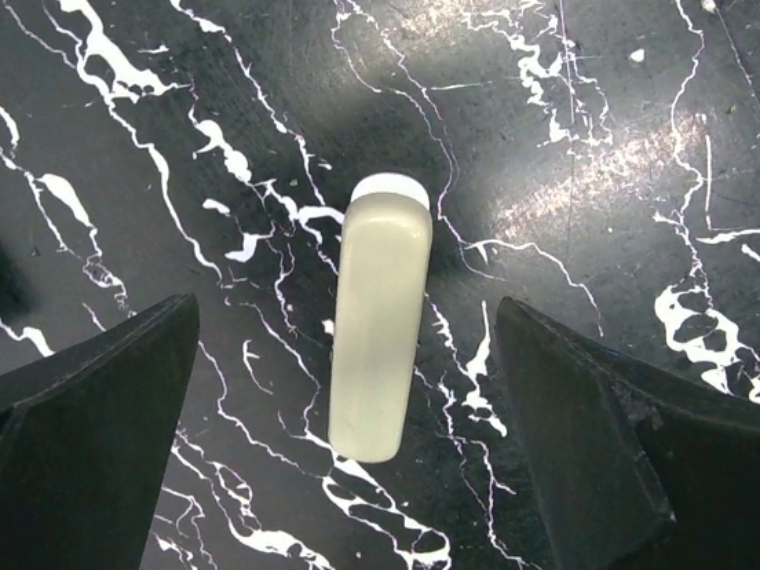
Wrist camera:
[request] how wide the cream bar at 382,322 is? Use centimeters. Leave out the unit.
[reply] 2.8
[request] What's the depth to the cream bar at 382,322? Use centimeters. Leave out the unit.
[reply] 17.4
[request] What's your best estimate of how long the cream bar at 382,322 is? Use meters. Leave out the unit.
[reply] 0.108
